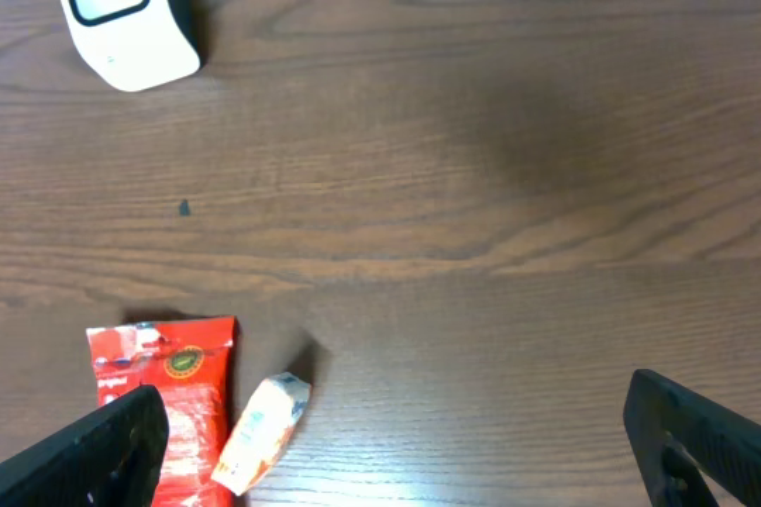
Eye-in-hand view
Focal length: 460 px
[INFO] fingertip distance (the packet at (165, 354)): 30.5 cm
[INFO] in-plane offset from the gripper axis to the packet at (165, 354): left by 16.8 cm and down by 14.4 cm
